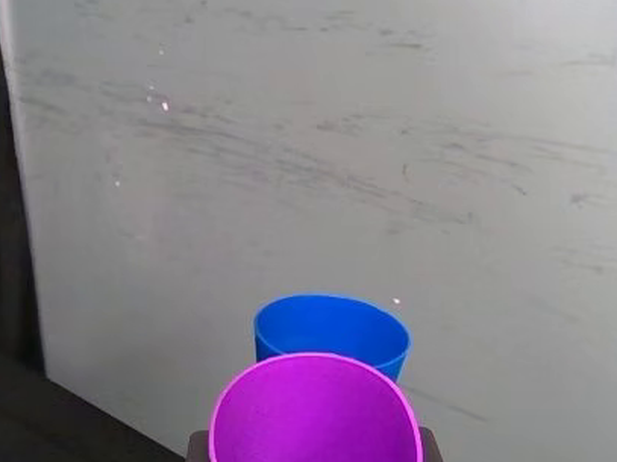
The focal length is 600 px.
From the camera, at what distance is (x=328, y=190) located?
0.61 metres

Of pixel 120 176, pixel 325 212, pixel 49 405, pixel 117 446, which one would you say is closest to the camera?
pixel 117 446

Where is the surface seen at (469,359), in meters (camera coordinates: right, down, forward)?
(0.151, 0.122, 0.569)

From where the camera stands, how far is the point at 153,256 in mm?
776

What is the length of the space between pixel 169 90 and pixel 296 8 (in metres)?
0.19

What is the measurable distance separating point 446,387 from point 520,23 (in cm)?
33.3

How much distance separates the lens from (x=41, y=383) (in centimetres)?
46.2

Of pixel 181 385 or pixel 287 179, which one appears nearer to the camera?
pixel 287 179

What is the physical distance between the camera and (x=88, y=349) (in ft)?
2.99

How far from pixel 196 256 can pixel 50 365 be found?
0.45 meters

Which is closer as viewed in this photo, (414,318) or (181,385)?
(414,318)

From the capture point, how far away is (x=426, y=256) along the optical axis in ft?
1.86

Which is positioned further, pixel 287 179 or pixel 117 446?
pixel 287 179

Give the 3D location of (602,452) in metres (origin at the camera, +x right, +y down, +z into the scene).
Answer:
(0.253, 0.192, 0.521)

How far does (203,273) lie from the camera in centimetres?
73.3

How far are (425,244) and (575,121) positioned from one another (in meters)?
0.16

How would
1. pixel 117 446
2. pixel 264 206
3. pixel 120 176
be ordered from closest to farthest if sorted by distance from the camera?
1. pixel 117 446
2. pixel 264 206
3. pixel 120 176

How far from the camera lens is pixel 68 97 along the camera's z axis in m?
0.79

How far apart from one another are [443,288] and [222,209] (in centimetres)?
27.0

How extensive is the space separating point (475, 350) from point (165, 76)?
45.1 cm

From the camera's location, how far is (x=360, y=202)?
592mm

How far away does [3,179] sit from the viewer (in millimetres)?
873

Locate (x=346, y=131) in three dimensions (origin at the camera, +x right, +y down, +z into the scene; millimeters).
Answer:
(36, -95, 582)
